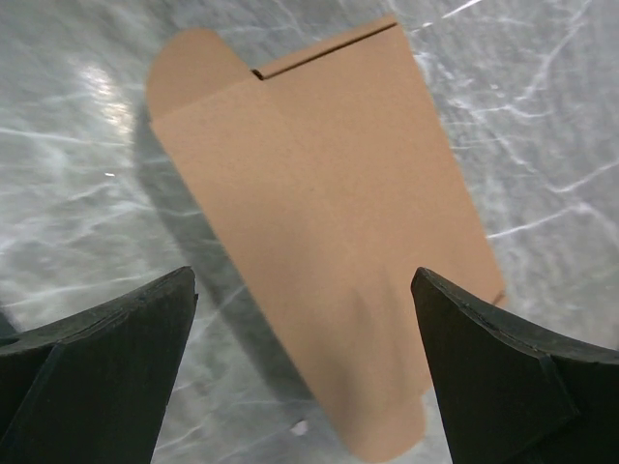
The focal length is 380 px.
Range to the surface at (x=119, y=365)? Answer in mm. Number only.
93
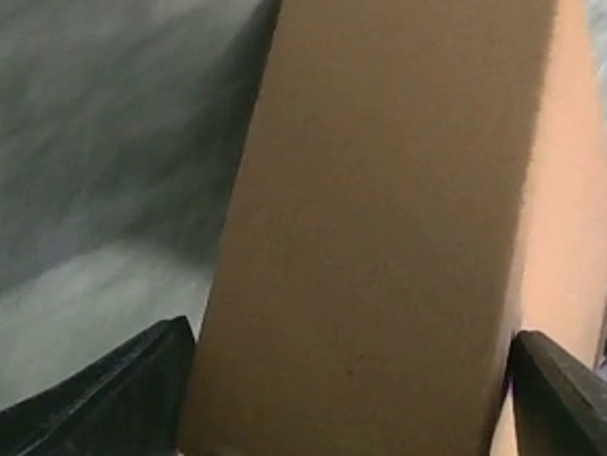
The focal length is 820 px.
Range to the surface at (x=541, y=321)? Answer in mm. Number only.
157
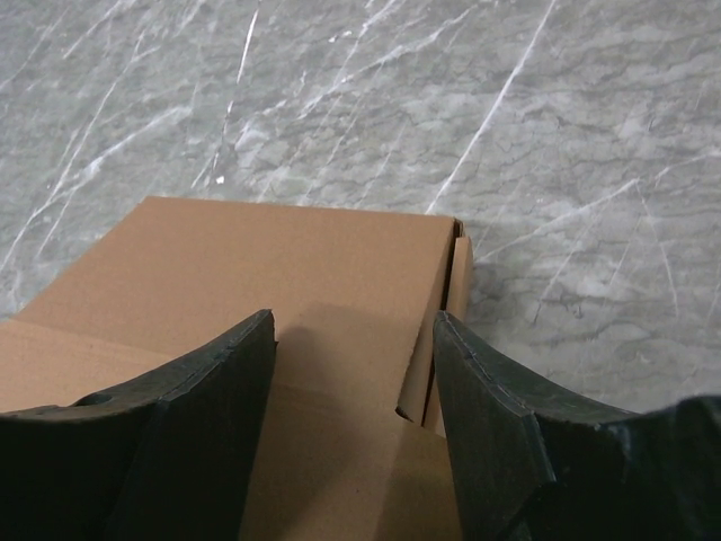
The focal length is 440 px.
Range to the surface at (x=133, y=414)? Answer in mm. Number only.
63
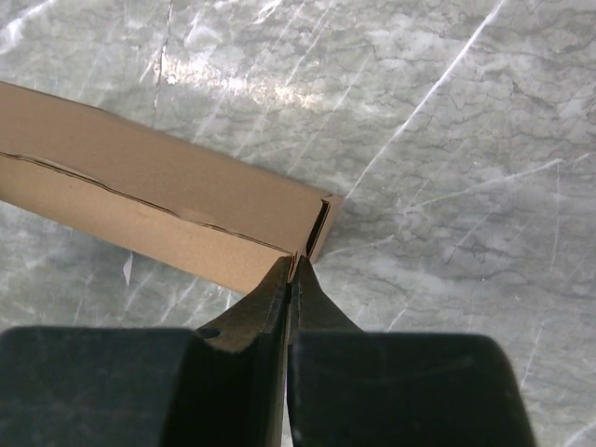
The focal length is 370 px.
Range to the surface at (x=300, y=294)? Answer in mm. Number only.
101
